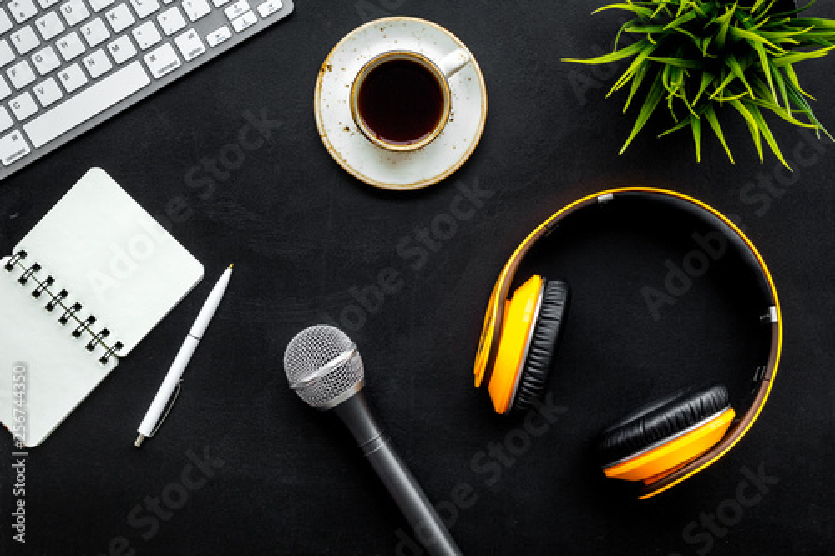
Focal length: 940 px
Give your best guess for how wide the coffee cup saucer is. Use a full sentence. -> To fit around the coffee cup saucer, the fingers should spread 117 mm.
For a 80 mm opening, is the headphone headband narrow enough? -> No.
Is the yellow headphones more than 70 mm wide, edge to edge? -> Yes.
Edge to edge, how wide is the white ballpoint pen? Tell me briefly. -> The white ballpoint pen measures 10 mm across.
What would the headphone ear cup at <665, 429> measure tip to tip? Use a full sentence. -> Tip to tip, the headphone ear cup at <665, 429> measures about 91 mm.
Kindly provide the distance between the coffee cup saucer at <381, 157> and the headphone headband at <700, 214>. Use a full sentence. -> The 3D distance between the coffee cup saucer at <381, 157> and the headphone headband at <700, 214> comes to 214 mm.
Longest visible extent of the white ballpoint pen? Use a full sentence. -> Physically, the white ballpoint pen is about 142 mm in length.
